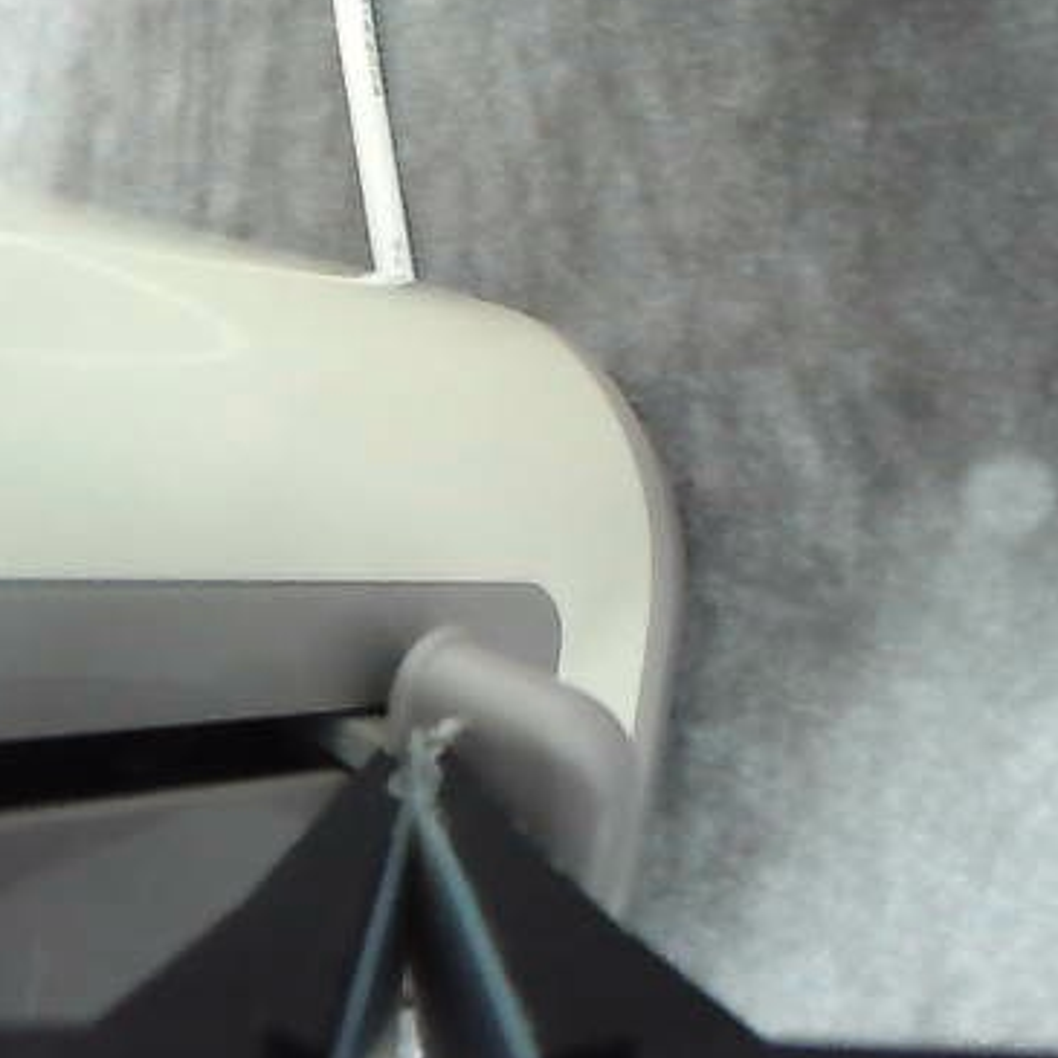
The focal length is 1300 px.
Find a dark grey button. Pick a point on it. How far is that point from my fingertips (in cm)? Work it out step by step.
Where the fingertips would meet: at (433, 780), depth ≈ 13.4 cm
Dark grey button: at (500, 711), depth ≈ 13.5 cm
Forward = object depth − fingertip depth = 13.5 − 13.4 = 0.1 cm
Right of the fingertips ≈ 0.7 cm
Down from the fingertips ≈ -0.7 cm
Distance = √(forward² + right² + down²) = √(0.1² + 0.7² + (-0.7)²) = 1.0 cm
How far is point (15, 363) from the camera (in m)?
0.115
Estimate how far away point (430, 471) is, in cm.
14.7
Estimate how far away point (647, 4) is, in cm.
20.6
